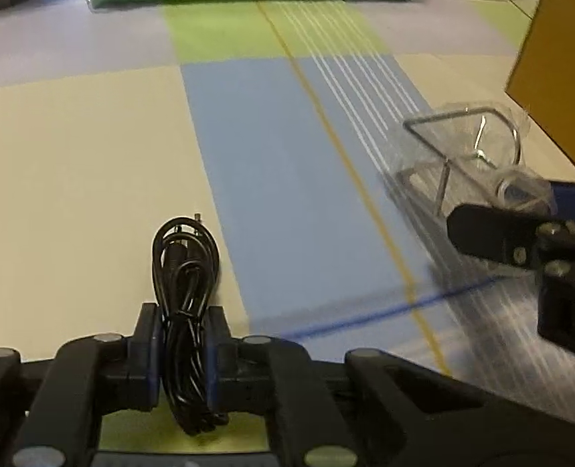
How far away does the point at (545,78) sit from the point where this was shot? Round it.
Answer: 28 cm.
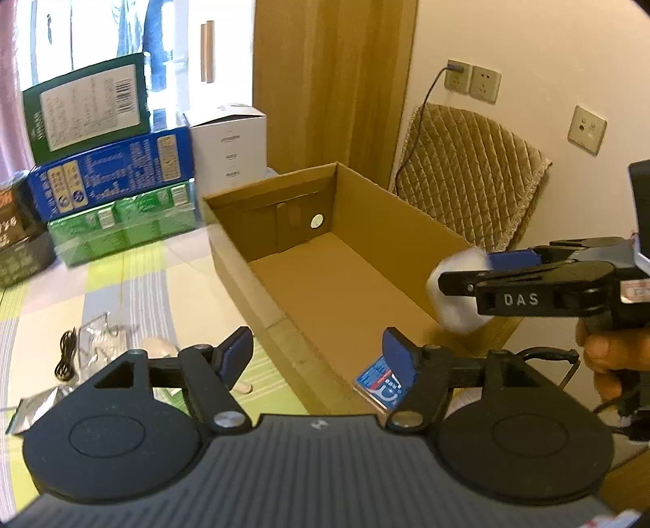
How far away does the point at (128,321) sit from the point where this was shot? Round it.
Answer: 34 cm.
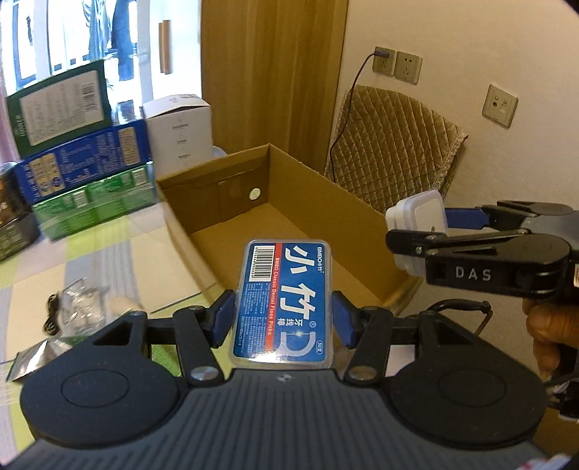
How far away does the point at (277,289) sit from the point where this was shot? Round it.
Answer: 15 cm.
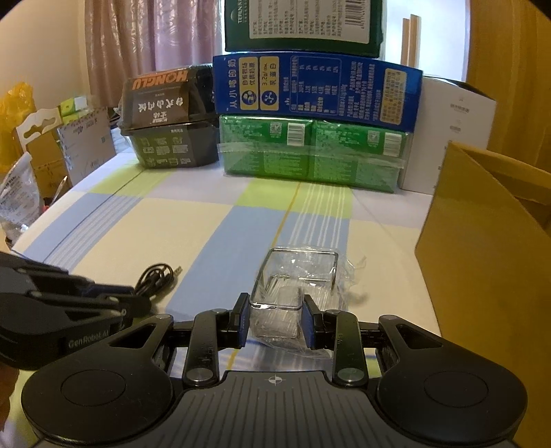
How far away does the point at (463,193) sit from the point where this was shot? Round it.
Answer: 16 cm.
